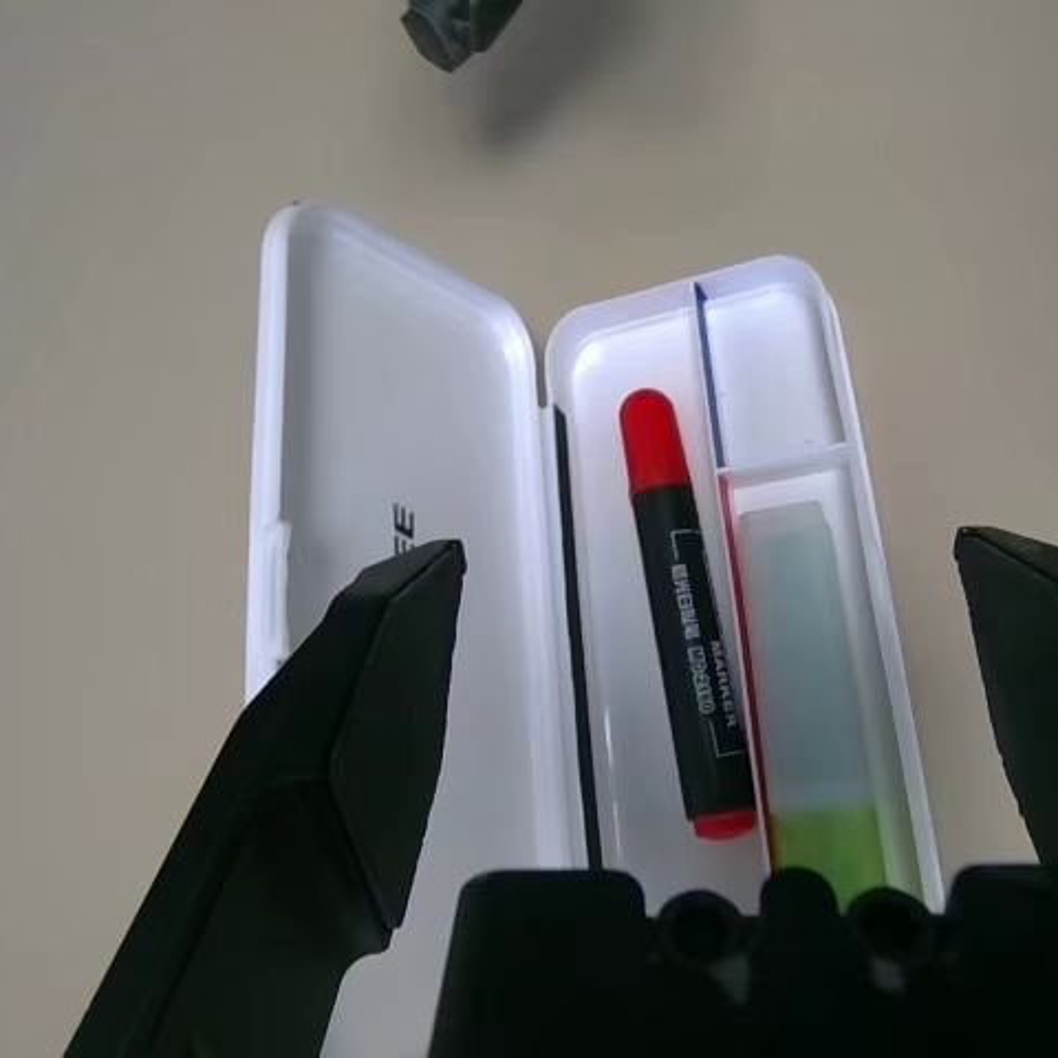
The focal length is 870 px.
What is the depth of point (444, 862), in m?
0.20
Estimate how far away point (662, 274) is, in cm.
27.5
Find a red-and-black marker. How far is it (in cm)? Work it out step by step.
Pixel: (706, 721)
Endpoints: (648, 391), (726, 838)
Apparent size = √((726 - 648)² + (838 - 391)²) = 454 px
True size ≈ 12.4 cm
Depth = focal length × true size / apparent size = 870 × 12.4 / 454 = 23.8 cm
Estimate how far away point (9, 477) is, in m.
0.33
